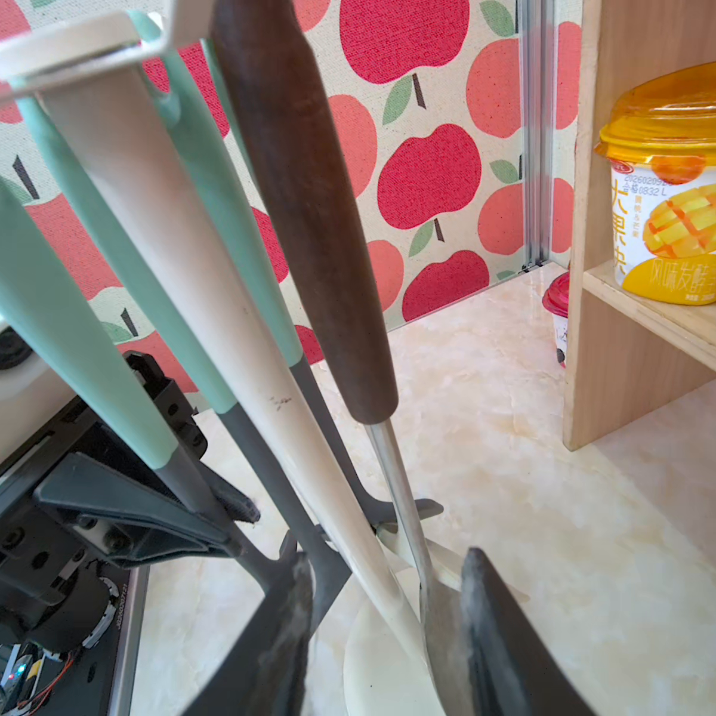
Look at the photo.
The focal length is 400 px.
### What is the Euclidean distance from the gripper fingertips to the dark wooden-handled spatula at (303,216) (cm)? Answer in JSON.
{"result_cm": 8.0}

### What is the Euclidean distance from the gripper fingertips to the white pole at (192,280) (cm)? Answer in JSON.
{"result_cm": 8.2}

